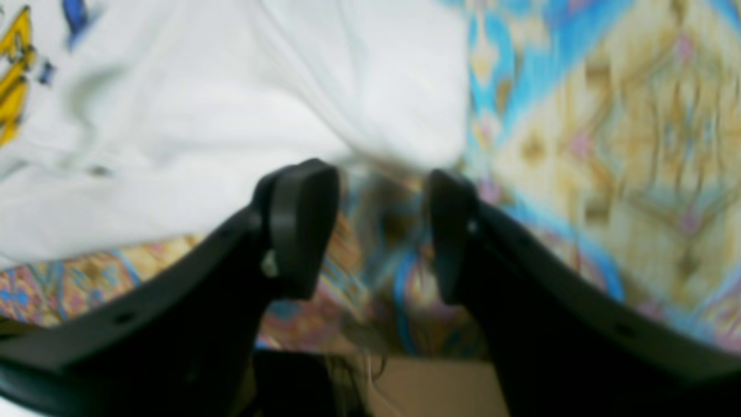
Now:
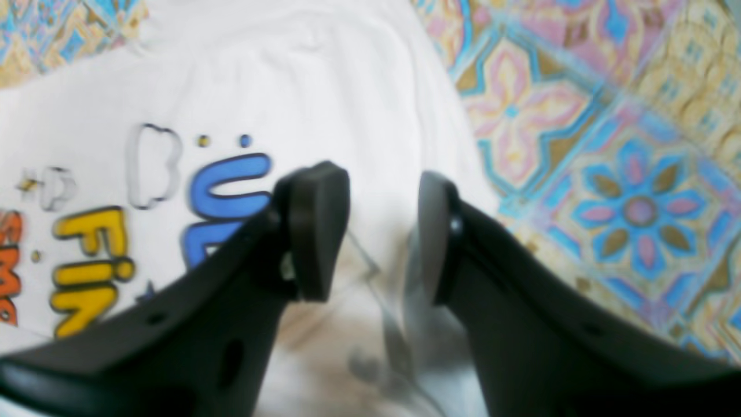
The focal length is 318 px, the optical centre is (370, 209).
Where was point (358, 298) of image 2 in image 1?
[377, 111]
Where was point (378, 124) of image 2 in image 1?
out of view
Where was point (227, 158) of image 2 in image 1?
out of view
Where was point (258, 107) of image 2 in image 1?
out of view
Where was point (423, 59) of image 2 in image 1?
out of view
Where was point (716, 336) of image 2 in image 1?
out of view
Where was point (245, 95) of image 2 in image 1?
out of view
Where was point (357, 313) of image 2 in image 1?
[377, 134]
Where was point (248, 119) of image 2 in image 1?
out of view
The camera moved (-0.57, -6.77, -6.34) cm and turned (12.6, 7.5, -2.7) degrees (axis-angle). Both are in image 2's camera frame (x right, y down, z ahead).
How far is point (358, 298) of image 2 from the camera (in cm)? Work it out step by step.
Same point in image 1: (377, 111)
Lens distortion: small
Corrected for the turn = (377, 111) rotated by (-12.6, -7.5, 2.7) degrees = (339, 183)
Disparity in y = 183 − 298 = -115 px
Pixels from centre = 183 − 209 = -26 px
Depth = (focal length × move down − pixels from centre × move ahead) / disparity = (318 × (-6.77) − (-26) × (-6.34)) / (-115) = (-2152.86 − 164.84) / (-115) = -2317.7 / (-115) = 20.2 cm
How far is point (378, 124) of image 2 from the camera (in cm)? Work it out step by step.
Same point in image 1: out of view, so can't triangulate
Depth ≈ 20.9 cm
